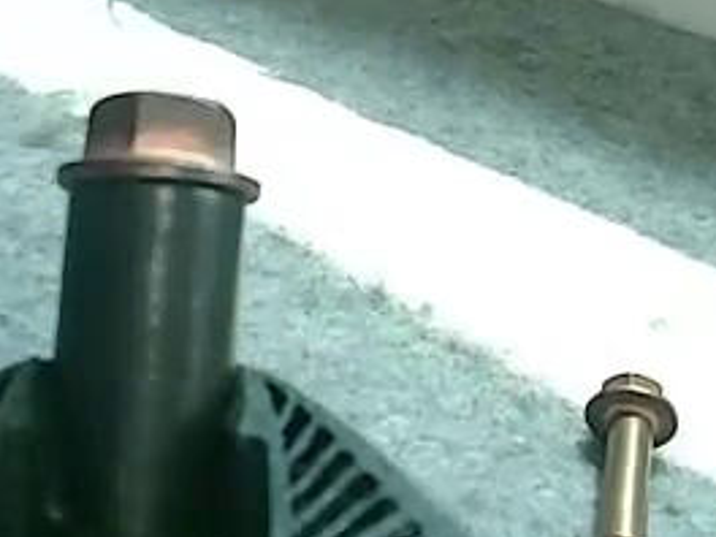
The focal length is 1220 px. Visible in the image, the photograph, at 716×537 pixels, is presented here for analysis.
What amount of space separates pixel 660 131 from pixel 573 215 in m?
0.06

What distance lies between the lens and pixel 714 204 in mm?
390

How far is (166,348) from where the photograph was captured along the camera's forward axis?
12.3 centimetres

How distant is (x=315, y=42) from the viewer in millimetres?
440

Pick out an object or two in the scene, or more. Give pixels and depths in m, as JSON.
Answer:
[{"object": "loose copper bolt", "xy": [619, 524], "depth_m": 0.273}, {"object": "sleeve", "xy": [147, 299], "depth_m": 0.123}]

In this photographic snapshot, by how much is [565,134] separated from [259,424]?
1.010 ft

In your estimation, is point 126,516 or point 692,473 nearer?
point 126,516

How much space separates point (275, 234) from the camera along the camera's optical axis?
34.9 centimetres

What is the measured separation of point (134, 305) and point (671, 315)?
0.806ft

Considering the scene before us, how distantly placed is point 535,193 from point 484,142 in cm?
2.9

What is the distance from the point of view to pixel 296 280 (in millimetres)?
334

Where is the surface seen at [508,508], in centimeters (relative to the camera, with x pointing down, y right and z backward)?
(5.3, 3.3, -28.3)

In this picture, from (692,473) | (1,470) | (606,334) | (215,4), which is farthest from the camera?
(215,4)

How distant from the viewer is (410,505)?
0.11 metres

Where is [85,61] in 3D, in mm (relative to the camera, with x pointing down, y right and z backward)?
(-71, -93, -410)

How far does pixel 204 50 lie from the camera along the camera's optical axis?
0.42 meters

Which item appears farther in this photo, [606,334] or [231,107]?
[231,107]

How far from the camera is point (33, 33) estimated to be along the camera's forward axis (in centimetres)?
41.9
